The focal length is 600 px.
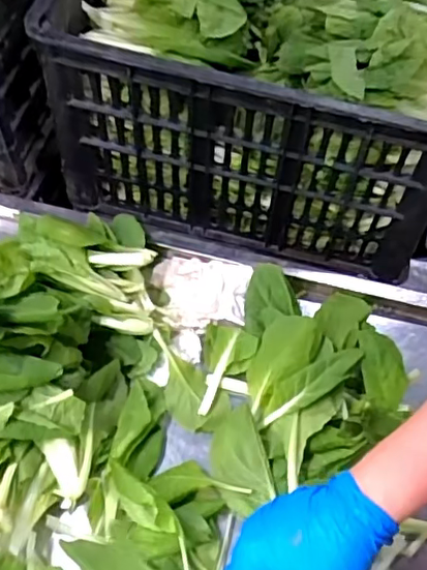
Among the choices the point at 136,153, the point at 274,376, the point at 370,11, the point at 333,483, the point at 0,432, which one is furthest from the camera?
the point at 136,153

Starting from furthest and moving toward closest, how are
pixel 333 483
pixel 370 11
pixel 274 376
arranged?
pixel 370 11
pixel 274 376
pixel 333 483

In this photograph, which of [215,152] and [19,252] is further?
[215,152]

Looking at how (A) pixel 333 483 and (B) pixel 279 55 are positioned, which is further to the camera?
(B) pixel 279 55

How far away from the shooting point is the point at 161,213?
83.6 cm

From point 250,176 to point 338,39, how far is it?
171 mm

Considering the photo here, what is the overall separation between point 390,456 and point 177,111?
17.77 inches

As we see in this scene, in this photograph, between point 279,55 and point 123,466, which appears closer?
point 123,466

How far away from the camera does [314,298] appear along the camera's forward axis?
0.659 meters

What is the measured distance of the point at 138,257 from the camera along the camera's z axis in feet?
1.992

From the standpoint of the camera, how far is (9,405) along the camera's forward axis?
1.680ft

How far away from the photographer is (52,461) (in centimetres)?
52.4

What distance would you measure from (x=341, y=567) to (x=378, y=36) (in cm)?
51.2

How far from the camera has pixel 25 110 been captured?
88.3 centimetres

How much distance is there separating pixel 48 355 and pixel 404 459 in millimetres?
323

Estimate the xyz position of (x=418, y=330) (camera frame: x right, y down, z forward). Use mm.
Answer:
(219, 50, 628)

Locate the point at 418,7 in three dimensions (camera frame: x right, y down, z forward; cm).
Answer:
(22.6, -29.8, 69.0)

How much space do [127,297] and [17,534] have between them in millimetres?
244

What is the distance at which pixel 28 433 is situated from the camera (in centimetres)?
51.9

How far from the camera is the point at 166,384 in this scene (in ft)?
1.976

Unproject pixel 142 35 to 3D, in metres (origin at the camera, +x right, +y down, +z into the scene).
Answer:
(-0.076, -0.272, 0.725)

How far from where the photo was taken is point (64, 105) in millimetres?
709

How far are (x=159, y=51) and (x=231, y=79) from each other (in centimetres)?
13.0
